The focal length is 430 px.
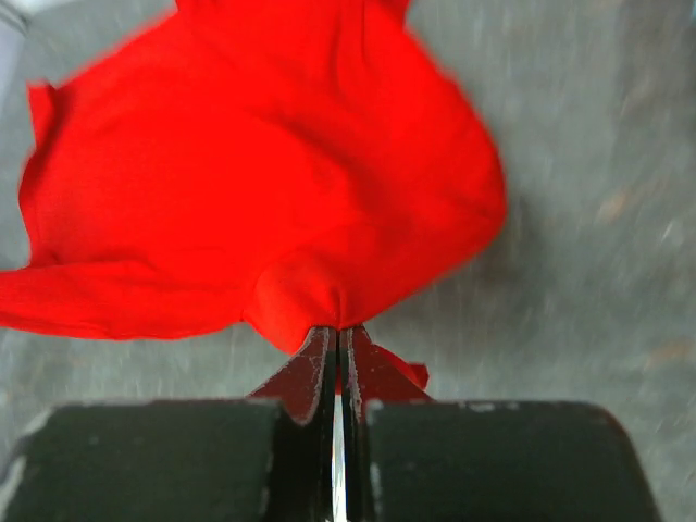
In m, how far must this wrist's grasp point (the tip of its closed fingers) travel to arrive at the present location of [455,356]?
0.185

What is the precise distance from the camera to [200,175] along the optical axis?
15.37 inches

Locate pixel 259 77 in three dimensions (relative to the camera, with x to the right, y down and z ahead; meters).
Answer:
(-0.082, -0.174, 0.399)

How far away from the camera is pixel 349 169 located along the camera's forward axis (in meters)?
0.332

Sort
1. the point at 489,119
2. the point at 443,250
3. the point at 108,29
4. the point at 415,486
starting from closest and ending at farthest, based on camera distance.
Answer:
the point at 415,486 < the point at 443,250 < the point at 489,119 < the point at 108,29

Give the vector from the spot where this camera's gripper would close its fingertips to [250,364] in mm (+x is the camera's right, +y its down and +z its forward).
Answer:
(-82, 70, 225)

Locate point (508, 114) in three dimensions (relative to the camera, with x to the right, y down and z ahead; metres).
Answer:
(0.129, -0.117, 0.335)

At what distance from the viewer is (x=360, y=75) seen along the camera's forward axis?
1.211 ft

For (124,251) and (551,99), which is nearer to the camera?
(551,99)

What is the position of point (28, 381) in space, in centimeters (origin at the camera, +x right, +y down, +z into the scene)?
(-36.7, 13.8, 48.7)

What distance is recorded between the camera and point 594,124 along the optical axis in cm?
30.7

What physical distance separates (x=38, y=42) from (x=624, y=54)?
31.66 inches

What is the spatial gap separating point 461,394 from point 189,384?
0.247 metres

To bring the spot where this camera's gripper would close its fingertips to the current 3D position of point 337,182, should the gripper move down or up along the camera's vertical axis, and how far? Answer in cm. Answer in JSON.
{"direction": "up", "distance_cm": 8.2}

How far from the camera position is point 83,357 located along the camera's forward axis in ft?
1.509

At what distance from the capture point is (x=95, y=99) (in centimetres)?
48.0

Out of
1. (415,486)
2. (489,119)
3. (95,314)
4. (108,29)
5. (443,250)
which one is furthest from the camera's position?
(108,29)

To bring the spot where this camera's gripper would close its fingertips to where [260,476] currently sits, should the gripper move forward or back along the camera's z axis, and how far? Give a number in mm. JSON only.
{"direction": "back", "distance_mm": 117}

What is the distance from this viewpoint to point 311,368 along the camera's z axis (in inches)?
3.71

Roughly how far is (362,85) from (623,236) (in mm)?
234

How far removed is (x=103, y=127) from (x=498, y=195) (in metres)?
0.415

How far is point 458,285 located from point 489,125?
132mm

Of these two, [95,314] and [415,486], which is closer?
[415,486]

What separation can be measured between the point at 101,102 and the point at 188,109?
132mm

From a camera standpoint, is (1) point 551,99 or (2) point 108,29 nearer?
(1) point 551,99

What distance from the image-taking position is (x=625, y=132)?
298 millimetres

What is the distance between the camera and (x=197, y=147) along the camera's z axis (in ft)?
1.319
